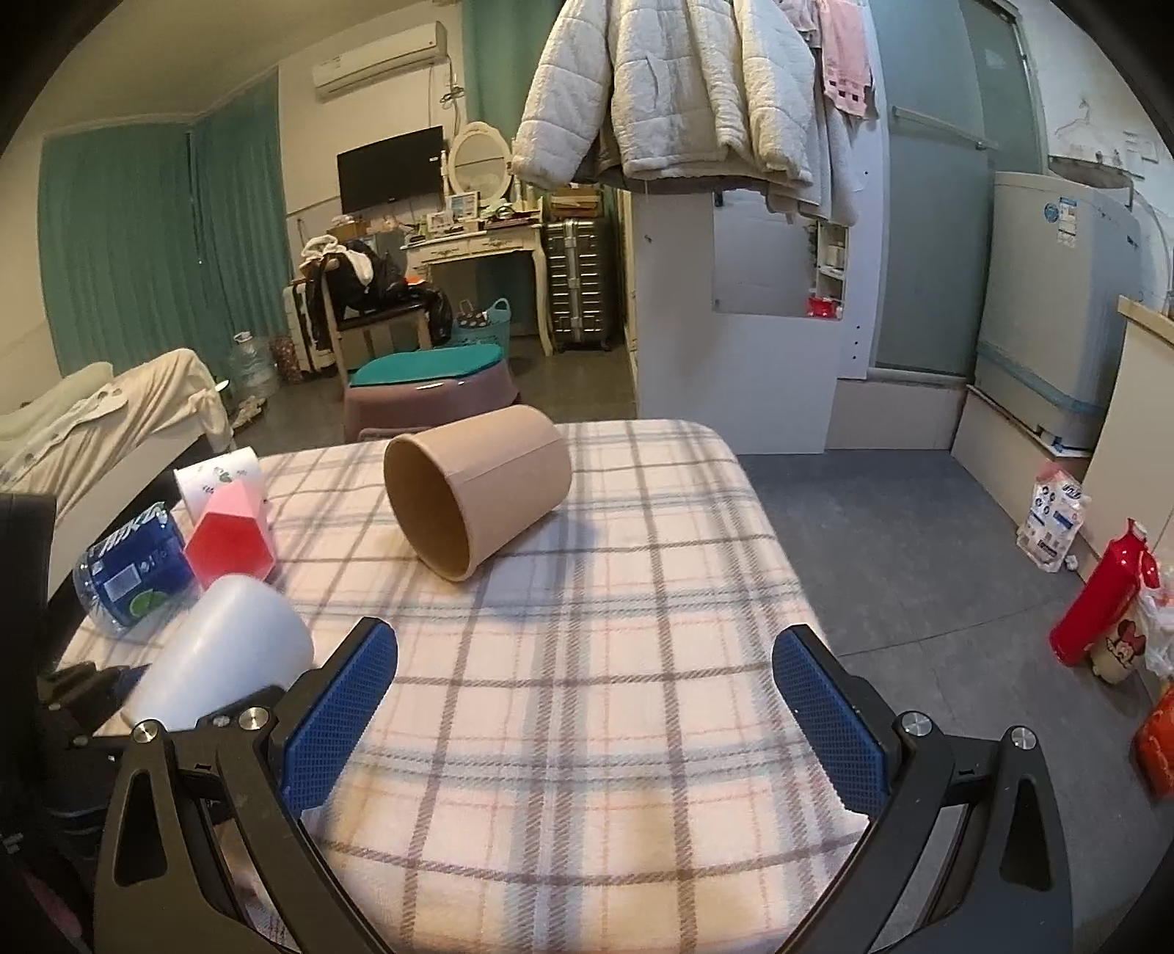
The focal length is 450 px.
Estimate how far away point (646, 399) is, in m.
1.27
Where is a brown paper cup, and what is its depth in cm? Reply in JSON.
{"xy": [467, 485], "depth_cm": 21.7}
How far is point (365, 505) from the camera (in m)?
0.33
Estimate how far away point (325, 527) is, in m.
0.31
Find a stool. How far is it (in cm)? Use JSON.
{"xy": [405, 392], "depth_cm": 71.6}
